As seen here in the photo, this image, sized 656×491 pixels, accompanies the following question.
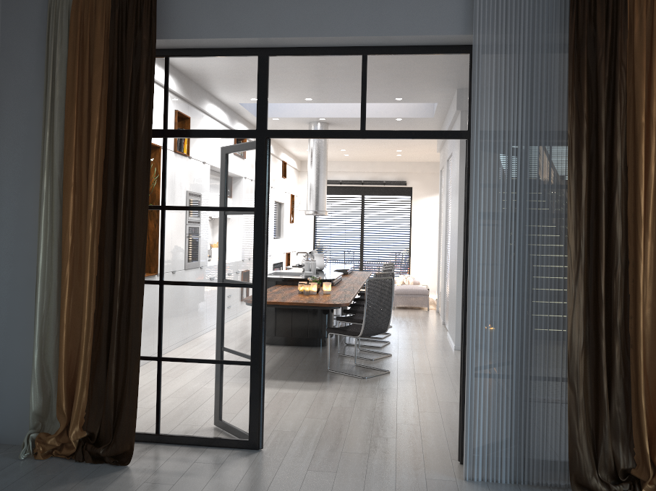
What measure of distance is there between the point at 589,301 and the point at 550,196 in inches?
25.5

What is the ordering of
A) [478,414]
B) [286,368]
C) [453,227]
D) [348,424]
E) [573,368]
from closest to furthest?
1. [573,368]
2. [478,414]
3. [348,424]
4. [286,368]
5. [453,227]

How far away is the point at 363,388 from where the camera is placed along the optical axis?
20.1 ft

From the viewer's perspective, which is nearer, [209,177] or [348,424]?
[209,177]

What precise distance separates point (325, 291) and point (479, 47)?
374cm

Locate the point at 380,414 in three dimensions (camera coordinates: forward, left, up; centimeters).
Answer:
(524, -43, -137)

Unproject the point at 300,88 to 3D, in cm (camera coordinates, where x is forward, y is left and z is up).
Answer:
(425, 18, 105)

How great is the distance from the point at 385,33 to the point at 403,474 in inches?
107

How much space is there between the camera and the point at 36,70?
4225mm

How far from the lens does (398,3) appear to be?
395 cm

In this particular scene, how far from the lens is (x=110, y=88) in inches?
161

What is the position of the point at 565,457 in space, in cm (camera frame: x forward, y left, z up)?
(383, -140, -125)

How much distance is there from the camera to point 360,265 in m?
16.9

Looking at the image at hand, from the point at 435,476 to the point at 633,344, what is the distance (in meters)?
1.40

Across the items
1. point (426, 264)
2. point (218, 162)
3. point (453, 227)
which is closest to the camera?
point (218, 162)

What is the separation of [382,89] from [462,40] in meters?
0.58

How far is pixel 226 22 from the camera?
4.07 meters

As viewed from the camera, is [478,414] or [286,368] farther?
[286,368]

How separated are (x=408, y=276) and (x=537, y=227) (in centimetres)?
1109

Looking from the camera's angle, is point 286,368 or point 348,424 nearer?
point 348,424

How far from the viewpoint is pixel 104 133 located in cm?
413

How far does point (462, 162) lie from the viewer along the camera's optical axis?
824 centimetres

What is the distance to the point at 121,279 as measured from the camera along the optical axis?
4043 millimetres
